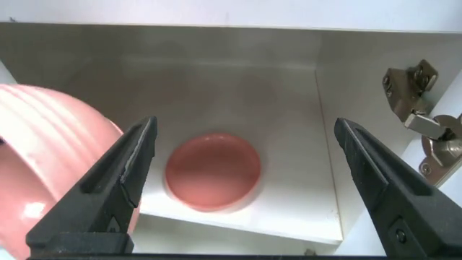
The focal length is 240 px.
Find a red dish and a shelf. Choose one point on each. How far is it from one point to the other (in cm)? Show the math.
Red dish: pixel (213, 172), depth ≈ 42.8 cm
Shelf: pixel (303, 212), depth ≈ 37.9 cm
Gap across the image ≈ 16.0 cm
Depth gap = 42.8 − 37.9 = 4.9 cm
Total distance = √(gap across the image² + depth gap²) = √(16.0² + 4.9²) = 16.7 cm
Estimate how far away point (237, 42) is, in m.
0.681
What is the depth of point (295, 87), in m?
0.660
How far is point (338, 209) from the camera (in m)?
0.373
